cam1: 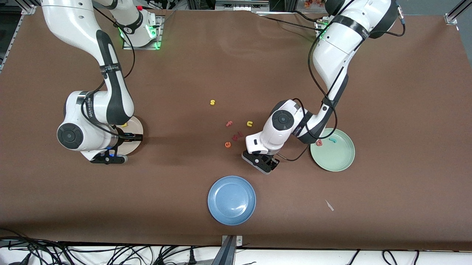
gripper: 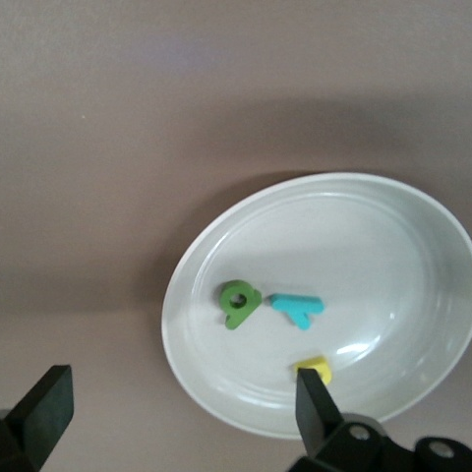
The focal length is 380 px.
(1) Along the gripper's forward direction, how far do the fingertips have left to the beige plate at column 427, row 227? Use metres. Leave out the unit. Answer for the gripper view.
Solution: 0.066
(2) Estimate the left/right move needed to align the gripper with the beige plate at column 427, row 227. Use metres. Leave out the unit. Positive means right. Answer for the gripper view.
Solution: +0.139
